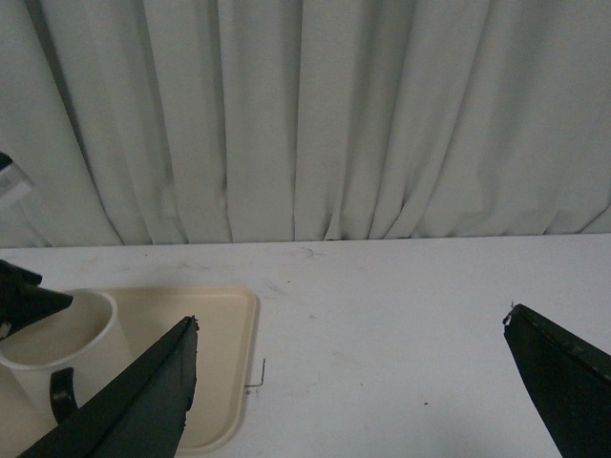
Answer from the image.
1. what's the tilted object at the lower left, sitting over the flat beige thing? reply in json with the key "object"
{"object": "mug"}
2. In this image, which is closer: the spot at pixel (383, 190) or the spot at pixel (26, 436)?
the spot at pixel (26, 436)
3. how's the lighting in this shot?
soft and fairly even
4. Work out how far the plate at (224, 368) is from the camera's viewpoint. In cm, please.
41.0 centimeters
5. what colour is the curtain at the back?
the curtain is a pale grey.
